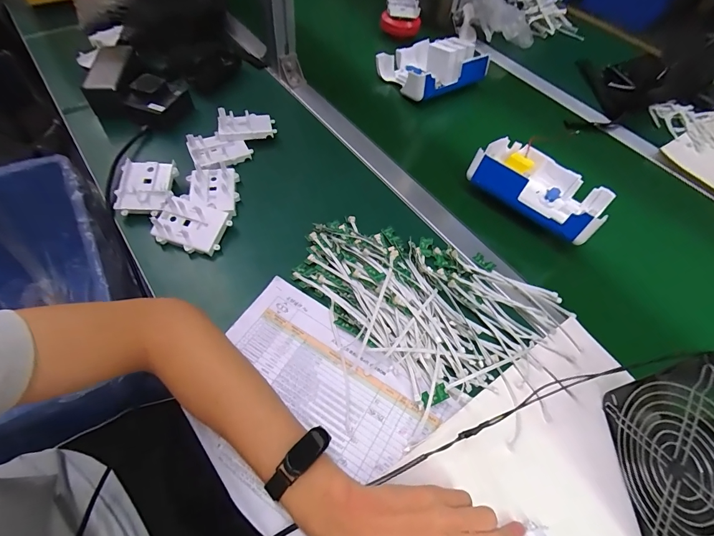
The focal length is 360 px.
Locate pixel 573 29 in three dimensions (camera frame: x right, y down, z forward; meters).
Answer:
(0.517, -0.569, 0.858)

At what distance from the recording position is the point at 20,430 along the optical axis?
0.473 m

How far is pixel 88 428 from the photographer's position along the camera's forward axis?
525mm

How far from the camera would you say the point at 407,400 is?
1.229 feet

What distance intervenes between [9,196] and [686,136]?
1322mm

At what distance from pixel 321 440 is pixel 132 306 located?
208mm

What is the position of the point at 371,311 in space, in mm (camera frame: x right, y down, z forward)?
(16, 49, 401)

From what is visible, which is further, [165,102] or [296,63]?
[296,63]

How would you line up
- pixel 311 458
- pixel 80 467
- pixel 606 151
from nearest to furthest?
pixel 311 458
pixel 80 467
pixel 606 151

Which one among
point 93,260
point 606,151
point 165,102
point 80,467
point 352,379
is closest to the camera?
point 352,379

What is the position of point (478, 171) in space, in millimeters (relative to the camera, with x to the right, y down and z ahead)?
(169, -134, 502)

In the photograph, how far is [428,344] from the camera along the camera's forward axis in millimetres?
388

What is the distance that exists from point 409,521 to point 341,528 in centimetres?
5.2

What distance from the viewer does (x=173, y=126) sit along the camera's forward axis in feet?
1.803

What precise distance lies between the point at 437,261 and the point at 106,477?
1.601 ft

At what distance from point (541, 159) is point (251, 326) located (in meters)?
0.488

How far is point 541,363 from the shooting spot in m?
0.406

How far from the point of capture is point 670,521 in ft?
0.965

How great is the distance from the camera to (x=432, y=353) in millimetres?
384

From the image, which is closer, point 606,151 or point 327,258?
point 327,258

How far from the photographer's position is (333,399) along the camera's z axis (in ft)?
1.215

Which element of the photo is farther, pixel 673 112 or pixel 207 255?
pixel 673 112

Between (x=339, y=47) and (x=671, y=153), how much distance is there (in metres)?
0.749
